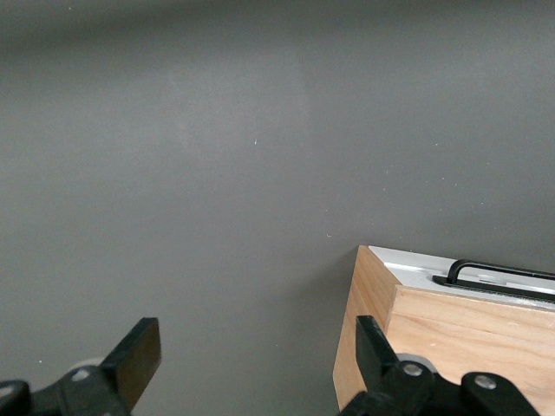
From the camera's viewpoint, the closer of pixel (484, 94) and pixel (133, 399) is pixel (133, 399).
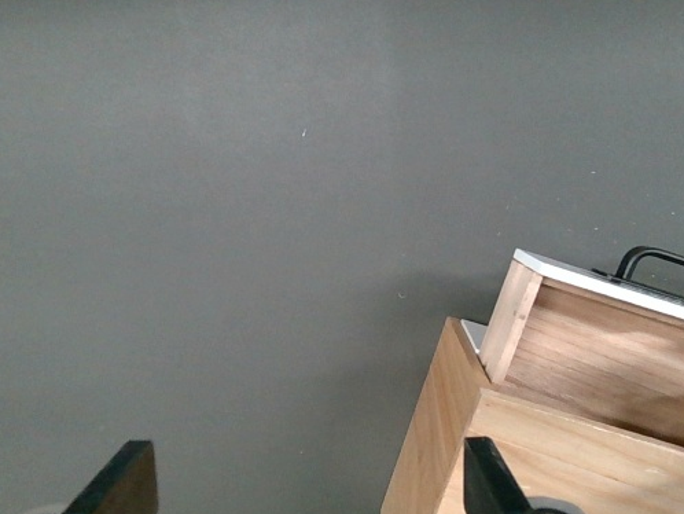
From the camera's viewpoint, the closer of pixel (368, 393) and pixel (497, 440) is pixel (497, 440).
